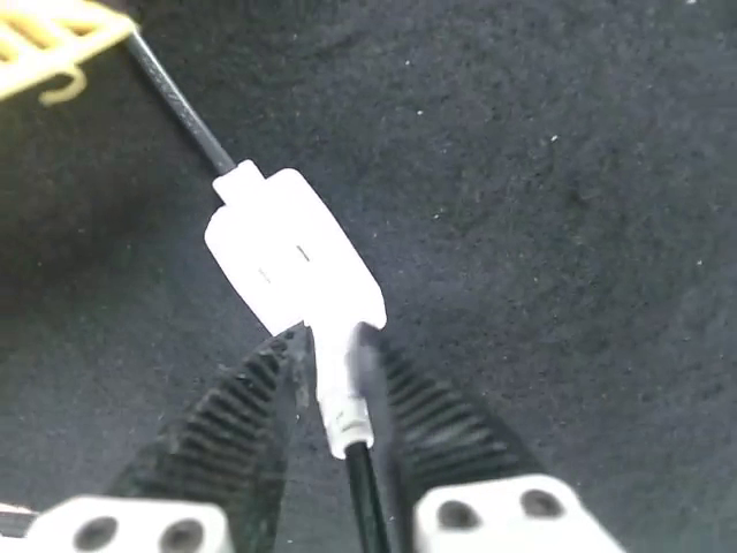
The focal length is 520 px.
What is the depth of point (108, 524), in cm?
7.1
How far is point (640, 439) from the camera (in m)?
0.19
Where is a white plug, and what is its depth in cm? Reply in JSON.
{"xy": [278, 242], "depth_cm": 13.8}
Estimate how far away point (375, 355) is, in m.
0.11
